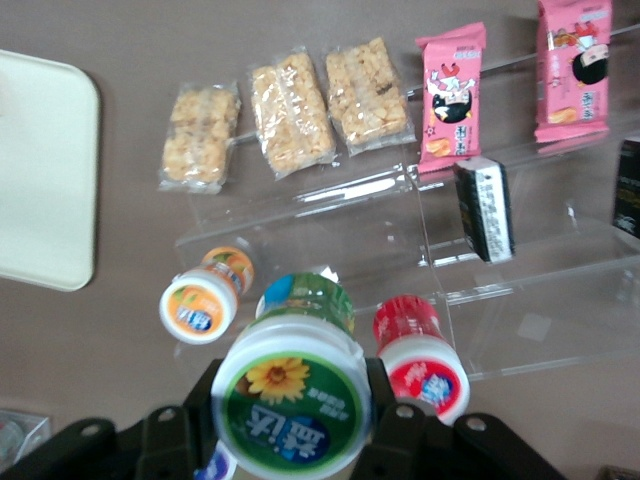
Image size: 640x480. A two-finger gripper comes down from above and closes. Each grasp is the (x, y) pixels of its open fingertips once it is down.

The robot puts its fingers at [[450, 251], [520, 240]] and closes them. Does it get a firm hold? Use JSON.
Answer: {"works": true}

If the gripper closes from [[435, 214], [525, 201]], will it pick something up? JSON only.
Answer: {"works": true}

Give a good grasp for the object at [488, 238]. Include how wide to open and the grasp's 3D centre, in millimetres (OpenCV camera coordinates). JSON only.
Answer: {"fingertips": [[448, 213], [512, 199]], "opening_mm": 51, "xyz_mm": [125, -27, 309]}

